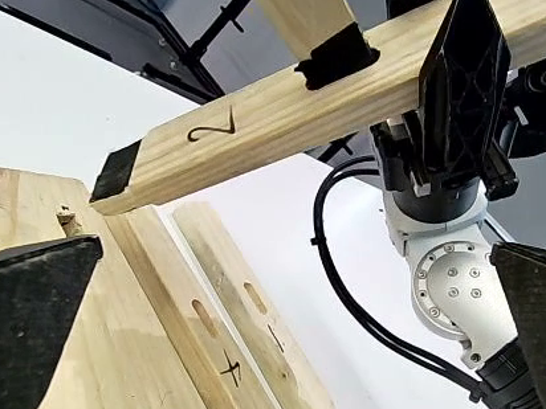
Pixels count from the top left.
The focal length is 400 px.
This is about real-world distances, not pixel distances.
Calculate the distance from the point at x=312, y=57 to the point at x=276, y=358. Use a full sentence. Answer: The segment joining the point at x=312, y=57 and the point at x=276, y=358 has a length of 225 millimetres.
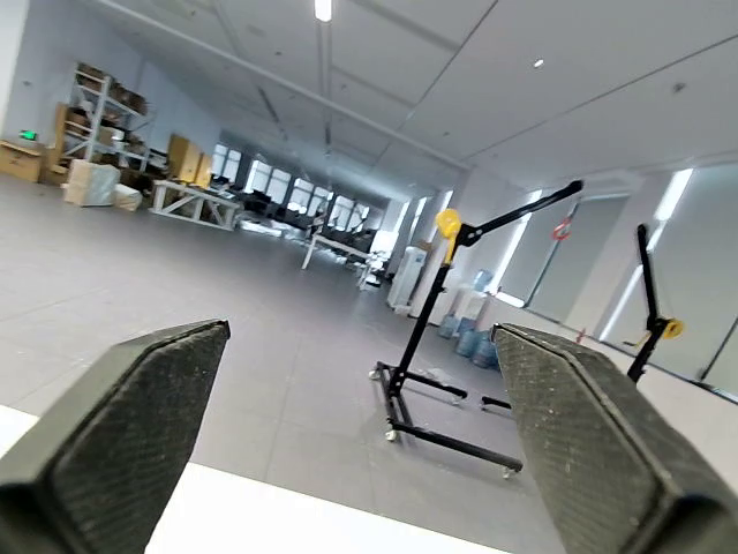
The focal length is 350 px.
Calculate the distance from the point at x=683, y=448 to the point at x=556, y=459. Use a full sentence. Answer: The segment joining the point at x=683, y=448 and the point at x=556, y=459 has a length of 22 millimetres.
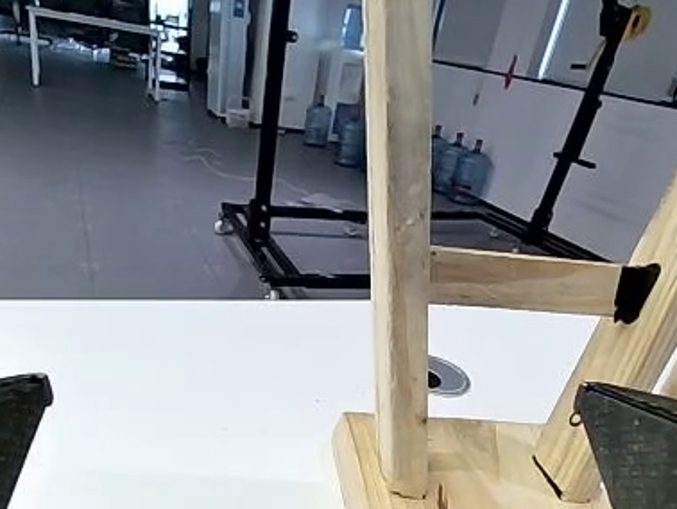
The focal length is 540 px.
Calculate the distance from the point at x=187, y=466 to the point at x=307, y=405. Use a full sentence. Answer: The segment joining the point at x=187, y=466 and the point at x=307, y=405 has a length of 92 millimetres.
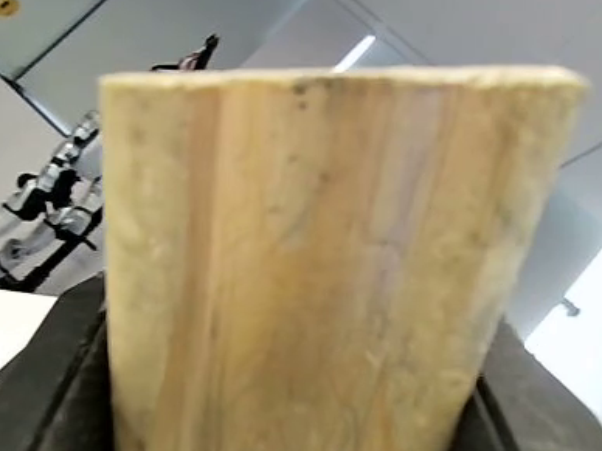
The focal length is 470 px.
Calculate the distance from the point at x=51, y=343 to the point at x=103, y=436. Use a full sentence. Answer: The segment joining the point at x=51, y=343 and the point at x=103, y=436 has a length of 14 millimetres.
